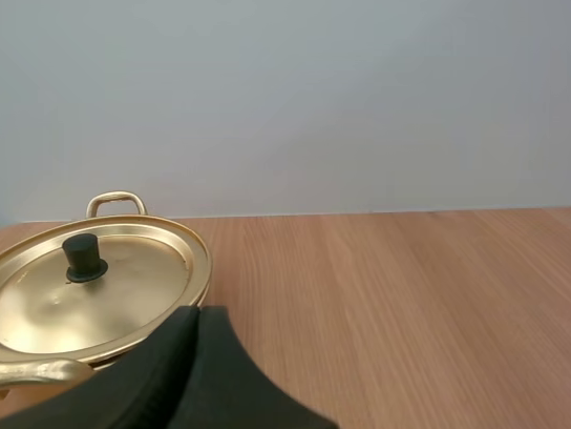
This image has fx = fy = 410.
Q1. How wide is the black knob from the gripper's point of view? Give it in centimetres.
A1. Roughly 2.0 cm.

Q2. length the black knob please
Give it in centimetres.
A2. About 3.1 cm.

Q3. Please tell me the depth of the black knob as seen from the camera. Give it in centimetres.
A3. Close to 25.9 cm.

